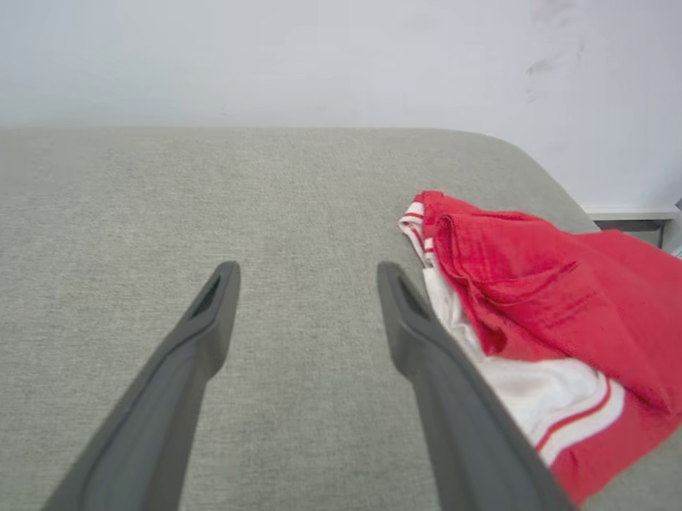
the white ledge at pixel (631, 211) range from camera (inches): 30.7
the garment at pixel (560, 304) camera range (inches): 7.9
additional distance the pale wall at pixel (275, 56) beyond point (30, 157) (inches): 6.5
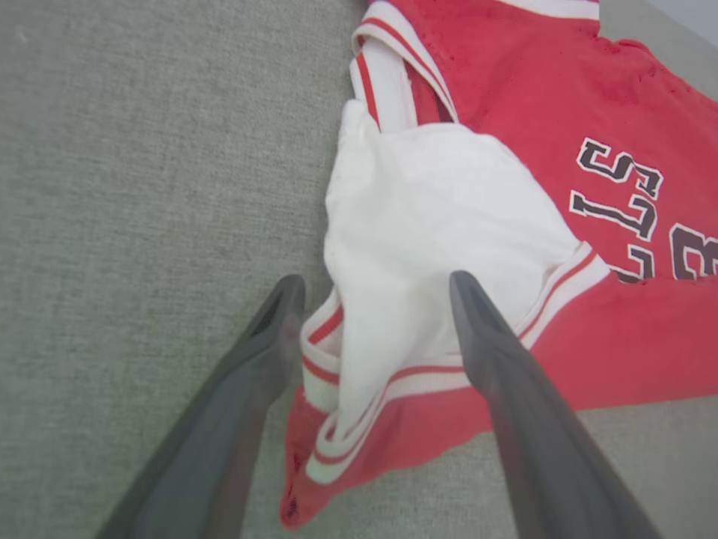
the white sleeve at pixel (427, 224) range from camera (inches): 5.5
point (576, 173) camera range (inches): 7.5
additional distance point (310, 60) beyond point (90, 246) (inches): 1.5
